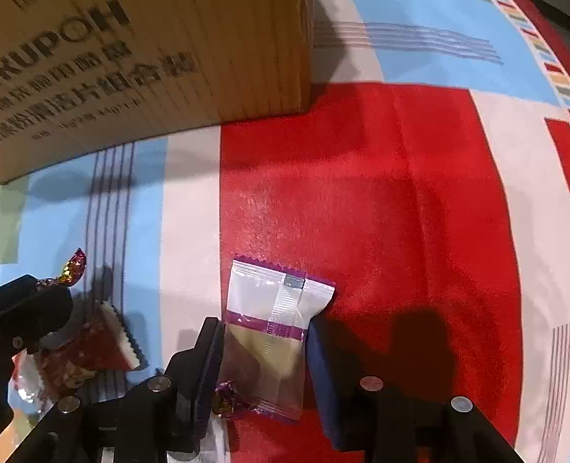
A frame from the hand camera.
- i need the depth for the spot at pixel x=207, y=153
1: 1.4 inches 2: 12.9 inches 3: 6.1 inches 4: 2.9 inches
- 3: 6.1 inches
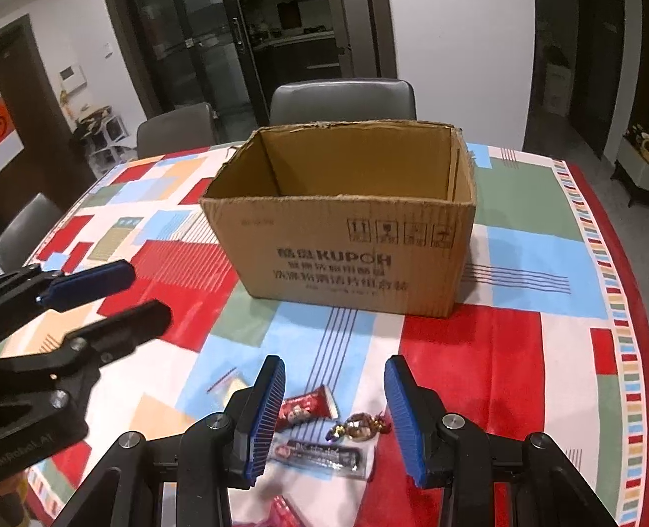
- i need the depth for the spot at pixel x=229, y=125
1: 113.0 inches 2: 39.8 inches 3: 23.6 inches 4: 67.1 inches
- 4: 67.1 inches
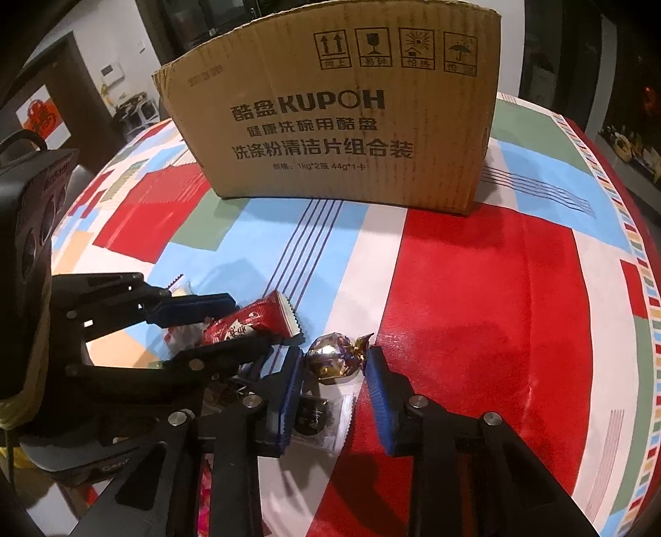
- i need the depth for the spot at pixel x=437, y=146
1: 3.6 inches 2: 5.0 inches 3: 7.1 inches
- 2: 5.0 inches
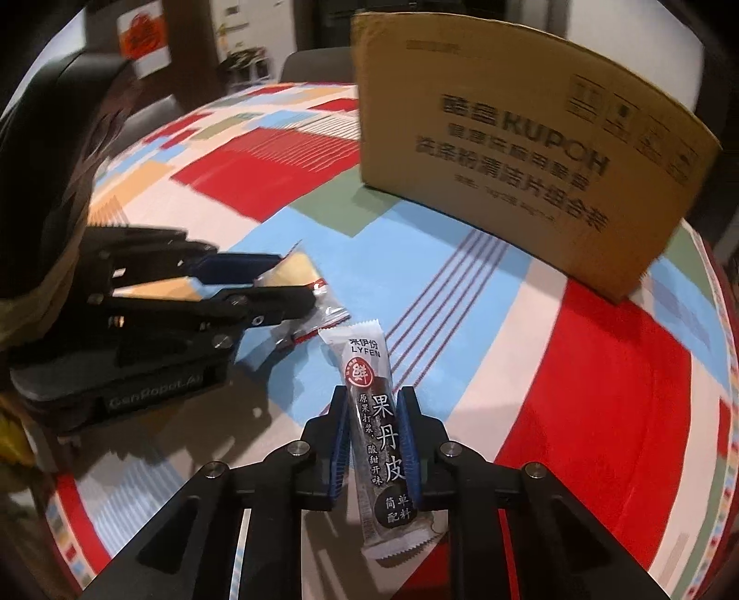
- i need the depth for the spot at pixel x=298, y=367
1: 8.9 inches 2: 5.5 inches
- 2: 5.5 inches
